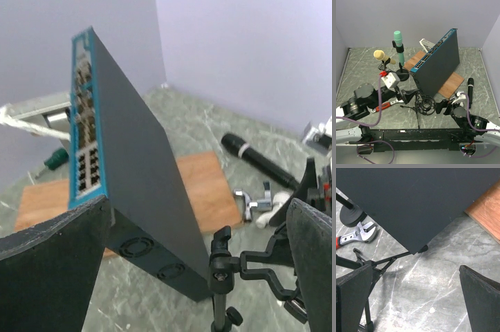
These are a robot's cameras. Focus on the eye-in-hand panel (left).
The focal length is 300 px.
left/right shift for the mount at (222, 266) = 1.5 cm to the right
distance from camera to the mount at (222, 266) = 21.1 cm
